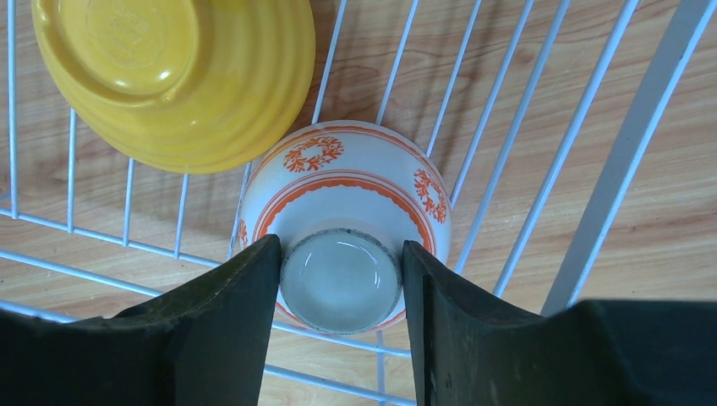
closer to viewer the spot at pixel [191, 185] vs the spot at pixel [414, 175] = spot at pixel [414, 175]
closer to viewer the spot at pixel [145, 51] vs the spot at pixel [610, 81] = spot at pixel [145, 51]
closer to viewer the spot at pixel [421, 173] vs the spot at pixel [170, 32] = spot at pixel [170, 32]
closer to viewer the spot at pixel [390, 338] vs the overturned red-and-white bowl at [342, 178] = overturned red-and-white bowl at [342, 178]
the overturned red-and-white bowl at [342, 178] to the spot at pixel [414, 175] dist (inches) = 1.3
